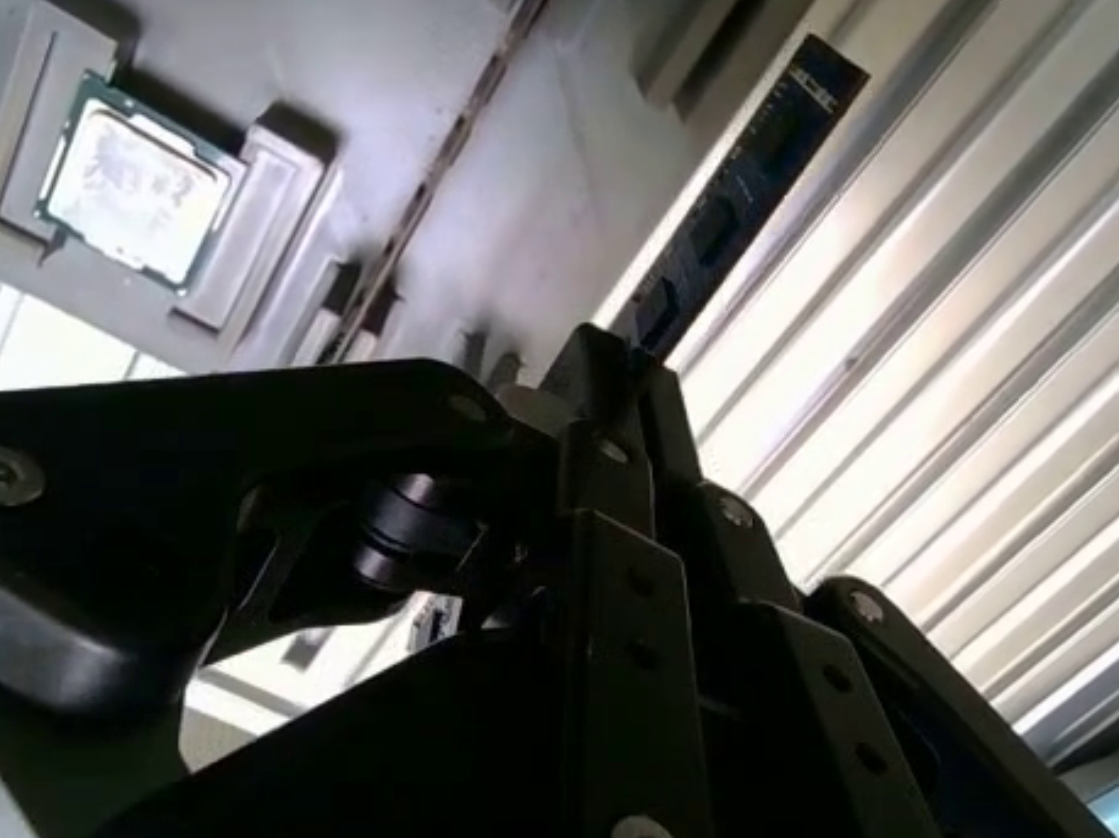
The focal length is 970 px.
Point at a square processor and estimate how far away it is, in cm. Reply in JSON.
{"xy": [138, 186], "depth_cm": 21.1}
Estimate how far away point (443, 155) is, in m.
0.219
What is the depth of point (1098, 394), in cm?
26.0
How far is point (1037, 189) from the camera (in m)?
0.231
